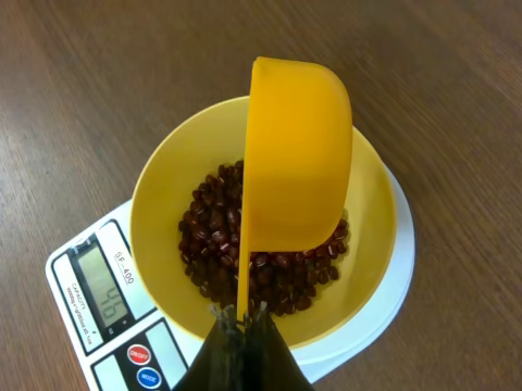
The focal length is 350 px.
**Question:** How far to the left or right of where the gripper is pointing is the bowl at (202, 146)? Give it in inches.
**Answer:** 1.0 inches left

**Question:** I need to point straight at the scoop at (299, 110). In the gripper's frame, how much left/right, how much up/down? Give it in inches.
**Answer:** 0.6 inches right; 1.9 inches up

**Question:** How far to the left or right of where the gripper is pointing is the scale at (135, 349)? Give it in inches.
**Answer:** 2.7 inches left

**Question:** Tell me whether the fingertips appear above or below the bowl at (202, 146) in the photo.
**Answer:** below

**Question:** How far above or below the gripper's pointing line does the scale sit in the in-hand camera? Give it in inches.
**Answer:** 3.9 inches down

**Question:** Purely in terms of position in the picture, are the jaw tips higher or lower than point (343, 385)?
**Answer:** higher

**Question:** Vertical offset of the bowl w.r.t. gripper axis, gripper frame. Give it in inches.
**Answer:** 0.6 inches up

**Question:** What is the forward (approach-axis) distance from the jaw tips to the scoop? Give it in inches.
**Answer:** 1.6 inches

